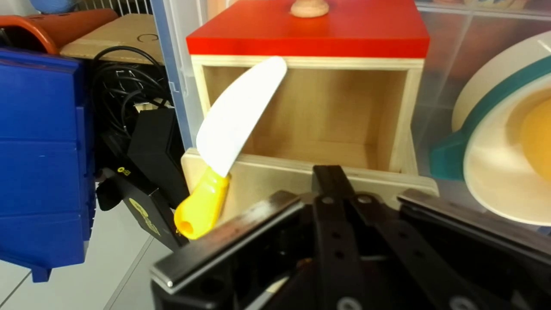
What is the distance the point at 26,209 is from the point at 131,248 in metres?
0.94

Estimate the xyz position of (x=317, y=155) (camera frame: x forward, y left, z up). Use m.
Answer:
(0.263, -0.036, -0.001)

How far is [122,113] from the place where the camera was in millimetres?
463

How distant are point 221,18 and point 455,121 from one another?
7.01 inches

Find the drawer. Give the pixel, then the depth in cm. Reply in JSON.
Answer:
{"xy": [325, 116], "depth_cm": 26.3}

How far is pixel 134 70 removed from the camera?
0.45 metres

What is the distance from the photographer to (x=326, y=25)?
0.16m

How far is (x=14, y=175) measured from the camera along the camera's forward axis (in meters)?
0.44

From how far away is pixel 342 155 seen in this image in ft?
0.85

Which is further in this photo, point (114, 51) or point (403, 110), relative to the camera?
point (114, 51)

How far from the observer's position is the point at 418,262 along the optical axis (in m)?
0.08

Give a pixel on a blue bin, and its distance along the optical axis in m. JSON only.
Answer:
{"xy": [39, 163], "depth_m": 0.444}

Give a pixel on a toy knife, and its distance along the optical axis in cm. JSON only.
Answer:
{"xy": [241, 116], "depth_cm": 15.9}

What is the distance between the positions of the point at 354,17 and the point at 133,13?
0.63 m

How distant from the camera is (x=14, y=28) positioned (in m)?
0.47

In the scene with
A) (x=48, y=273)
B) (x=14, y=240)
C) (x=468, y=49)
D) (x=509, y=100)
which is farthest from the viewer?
(x=48, y=273)

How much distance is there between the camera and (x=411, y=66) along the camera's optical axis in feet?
0.47

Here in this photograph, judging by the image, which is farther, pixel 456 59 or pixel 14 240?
pixel 14 240

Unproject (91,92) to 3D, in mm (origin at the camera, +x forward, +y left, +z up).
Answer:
(479, 277, 94)

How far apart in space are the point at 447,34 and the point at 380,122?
0.07 metres
